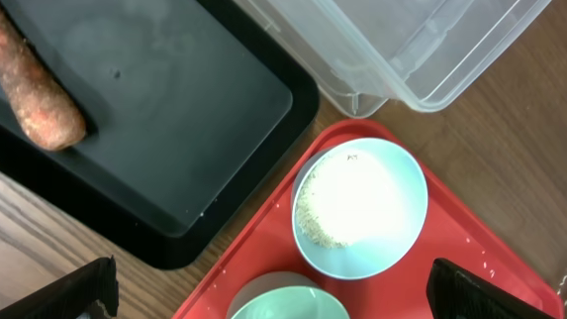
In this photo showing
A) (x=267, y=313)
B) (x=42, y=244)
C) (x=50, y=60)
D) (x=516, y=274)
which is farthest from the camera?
(x=516, y=274)

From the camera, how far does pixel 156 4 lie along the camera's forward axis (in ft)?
0.781

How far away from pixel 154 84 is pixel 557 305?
51.3 cm

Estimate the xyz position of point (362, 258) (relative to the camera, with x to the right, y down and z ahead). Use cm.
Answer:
(7.3, 9.1, 29.8)

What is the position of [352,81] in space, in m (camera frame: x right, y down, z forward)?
(0.061, -0.068, 0.283)

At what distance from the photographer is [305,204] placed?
29.0cm

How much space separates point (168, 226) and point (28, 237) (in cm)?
10.8

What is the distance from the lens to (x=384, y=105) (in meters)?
0.302

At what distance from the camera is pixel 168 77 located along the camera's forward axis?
0.250m

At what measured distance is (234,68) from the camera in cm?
26.0

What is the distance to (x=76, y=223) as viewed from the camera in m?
0.255

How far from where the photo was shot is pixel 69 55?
0.231m

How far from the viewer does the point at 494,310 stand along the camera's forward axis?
68 mm

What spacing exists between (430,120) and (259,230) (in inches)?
7.74

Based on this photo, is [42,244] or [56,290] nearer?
[56,290]

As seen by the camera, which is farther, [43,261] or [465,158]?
[465,158]

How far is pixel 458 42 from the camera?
24.3cm

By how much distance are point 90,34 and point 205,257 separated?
0.660 feet

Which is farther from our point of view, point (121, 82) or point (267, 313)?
point (267, 313)

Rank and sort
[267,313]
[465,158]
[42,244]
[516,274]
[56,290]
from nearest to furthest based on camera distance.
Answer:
1. [56,290]
2. [42,244]
3. [267,313]
4. [465,158]
5. [516,274]

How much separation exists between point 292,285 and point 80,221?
0.173m

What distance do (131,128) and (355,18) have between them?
20.8 cm

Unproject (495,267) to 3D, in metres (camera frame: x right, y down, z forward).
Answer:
(0.242, 0.124, 0.370)
